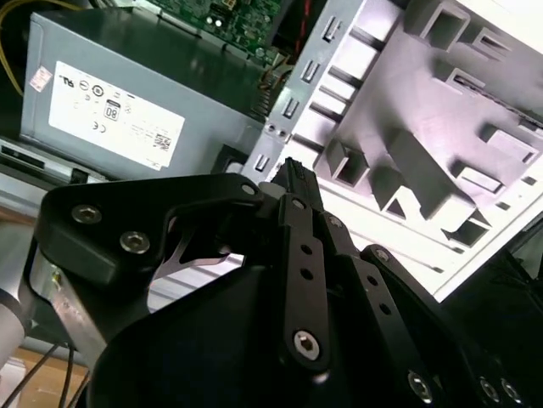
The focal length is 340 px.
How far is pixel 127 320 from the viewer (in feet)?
0.23

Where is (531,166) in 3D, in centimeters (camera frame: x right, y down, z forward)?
(29.8, -4.0, 38.0)

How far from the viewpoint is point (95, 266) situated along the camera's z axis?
0.07m

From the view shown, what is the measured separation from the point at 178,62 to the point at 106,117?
0.200ft

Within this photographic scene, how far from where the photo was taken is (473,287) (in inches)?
59.33

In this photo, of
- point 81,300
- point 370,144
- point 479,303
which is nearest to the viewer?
point 81,300

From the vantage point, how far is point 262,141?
197mm

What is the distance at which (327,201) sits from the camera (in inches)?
16.35

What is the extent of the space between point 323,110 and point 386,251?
25.7 centimetres

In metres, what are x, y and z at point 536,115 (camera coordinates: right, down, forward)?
(0.273, -0.088, 0.341)

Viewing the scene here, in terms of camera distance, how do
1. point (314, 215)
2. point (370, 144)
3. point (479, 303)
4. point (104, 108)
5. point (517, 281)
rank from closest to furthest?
1. point (314, 215)
2. point (104, 108)
3. point (370, 144)
4. point (517, 281)
5. point (479, 303)

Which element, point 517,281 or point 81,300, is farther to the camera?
point 517,281

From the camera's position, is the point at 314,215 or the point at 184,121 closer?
the point at 314,215

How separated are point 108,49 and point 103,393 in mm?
190

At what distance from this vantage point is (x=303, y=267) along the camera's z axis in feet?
0.29

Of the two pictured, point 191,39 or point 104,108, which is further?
point 191,39

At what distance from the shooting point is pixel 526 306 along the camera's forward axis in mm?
1570

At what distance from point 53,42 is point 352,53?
250 mm

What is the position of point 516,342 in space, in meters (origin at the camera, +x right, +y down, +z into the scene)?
(1.285, 0.740, 1.736)

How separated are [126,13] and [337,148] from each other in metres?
0.23

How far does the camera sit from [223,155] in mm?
207

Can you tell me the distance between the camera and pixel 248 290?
8.2 cm
